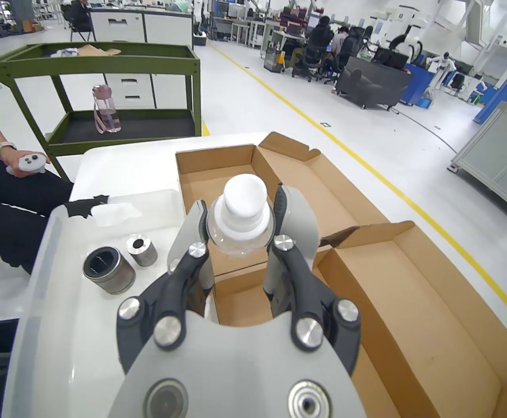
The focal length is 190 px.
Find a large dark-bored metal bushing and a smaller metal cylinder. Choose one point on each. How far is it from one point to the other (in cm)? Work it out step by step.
Large dark-bored metal bushing: at (109, 268), depth ~ 26.0 cm
Smaller metal cylinder: at (141, 249), depth ~ 30.4 cm
Difference across the image ~ 2.7 cm
Depth difference = 30.4 - 26.0 = 4.4 cm
Total distance = sqrt(difference across the image**2 + depth difference**2) = sqrt(2.7**2 + 4.4**2) = 5.2 cm
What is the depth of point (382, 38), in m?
2.798
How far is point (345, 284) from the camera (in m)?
0.304
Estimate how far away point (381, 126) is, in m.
2.566
